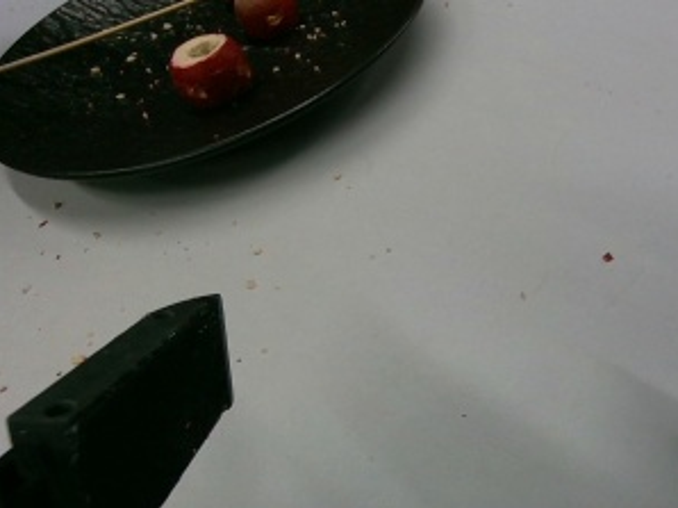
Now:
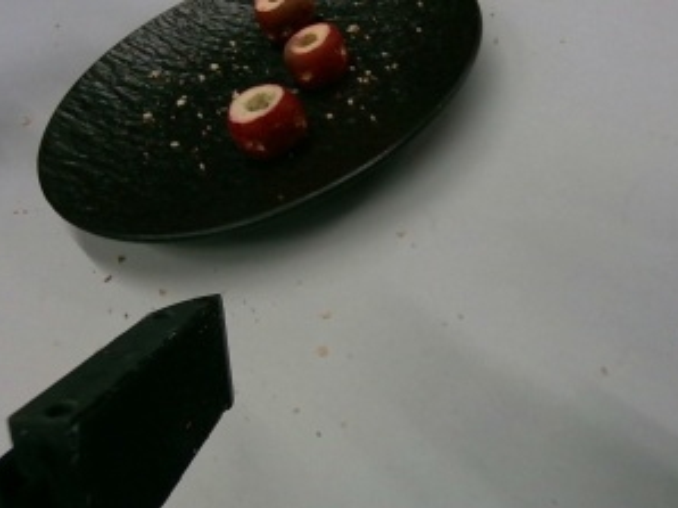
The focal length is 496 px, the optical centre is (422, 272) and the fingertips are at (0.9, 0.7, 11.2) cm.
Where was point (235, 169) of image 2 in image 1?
[176, 116]
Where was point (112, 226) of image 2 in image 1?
[44, 165]
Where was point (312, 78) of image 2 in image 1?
[261, 29]
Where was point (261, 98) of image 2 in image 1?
[205, 47]
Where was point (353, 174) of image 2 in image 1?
[291, 111]
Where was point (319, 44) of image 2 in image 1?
out of view
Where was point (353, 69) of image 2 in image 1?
[303, 27]
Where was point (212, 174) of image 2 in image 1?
[154, 122]
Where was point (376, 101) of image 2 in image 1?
[322, 54]
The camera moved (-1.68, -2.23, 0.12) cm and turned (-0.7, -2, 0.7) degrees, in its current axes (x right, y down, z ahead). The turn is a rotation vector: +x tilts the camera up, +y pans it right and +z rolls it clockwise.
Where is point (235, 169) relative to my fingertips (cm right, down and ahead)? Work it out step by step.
Match in image 1: (176, 116)
Lens distortion: small
Without the rotation = (176, 116) rotated by (0.7, 2, -0.7) degrees = (194, 115)
Shift in y = 115 - 169 = -54 px
Pixels from centre = 115 - 272 = -157 px
Depth = (focal length × move down - pixels from centre × move ahead) / shift = (496 × (-2.23) - (-157) × 0.12) / (-54) = (-1106.08 - (-18.84)) / (-54) = -1087.24 / (-54) = 20.1 cm
Right of the camera = (x - centre x) × depth / focal length = (235 - 422) × 20.1 / 496 = -7.6 cm
Down from the camera = (y - centre y) × depth / focal length = (169 - 272) × 20.1 / 496 = -4.2 cm
From the fingertips = (right, down, depth) - fingertips = (-7.6, -4.2, 20.1) - (0.9, 0.7, 11.2) = (-8.5, -4.9, 8.9) cm
Between the fingers? no
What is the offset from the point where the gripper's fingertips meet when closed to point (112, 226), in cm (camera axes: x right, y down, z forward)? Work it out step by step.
Match in image 1: (44, 165)
Lens distortion: small
Without the rotation = (44, 165) rotated by (0.7, 2, -0.7) degrees = (68, 166)
Shift in y = 166 - 226 = -60 px
Pixels from centre = 166 - 272 = -106 px
Depth = (focal length × move down - pixels from centre × move ahead) / shift = (496 × (-2.23) - (-106) × 0.12) / (-60) = (-1106.08 - (-12.72)) / (-60) = -1093.36 / (-60) = 18.2 cm
Right of the camera = (x - centre x) × depth / focal length = (112 - 422) × 18.2 / 496 = -11.4 cm
Down from the camera = (y - centre y) × depth / focal length = (226 - 272) × 18.2 / 496 = -1.7 cm
From the fingertips = (right, down, depth) - fingertips = (-11.4, -1.7, 18.2) - (0.9, 0.7, 11.2) = (-12.3, -2.4, 7.0) cm
Between the fingers? no
